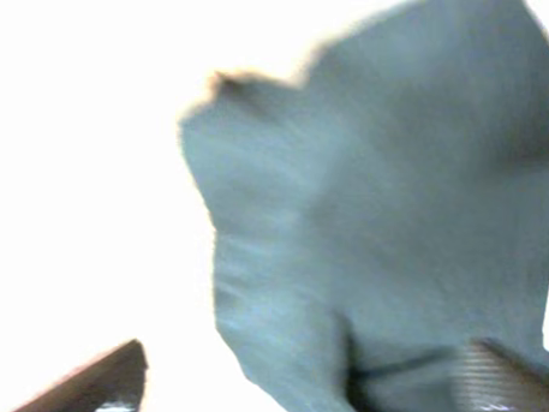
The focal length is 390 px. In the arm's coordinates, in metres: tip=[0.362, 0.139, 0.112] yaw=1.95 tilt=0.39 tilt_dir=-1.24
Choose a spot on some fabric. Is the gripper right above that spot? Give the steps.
Fabric: pixel (425, 184)
Spot straight below the gripper: (399, 194)
Offset right in the picture ≈ 0.012 m
Offset up in the picture ≈ 0.007 m
Picture right, in the arm's axes = (cos(yaw), sin(yaw)) = (cos(1.95), sin(1.95)) = (-0.370, 0.929)
Picture up, in the arm's axes = (-sin(yaw), cos(yaw)) = (-0.929, -0.370)
Move = offset right · picture right + offset up · picture up = 0.012 · (-0.370, 0.929) + 0.007 · (-0.929, -0.370) = (-0.011, 0.009) m
Goal = tip + move = (0.362, 0.139) + (-0.011, 0.009) = (0.351, 0.148) m
Distance to move = √((-0.011)² + 0.009²) = 0.014 m
Lined up (within 0.02 m)? 0.014 < 0.02, so yes
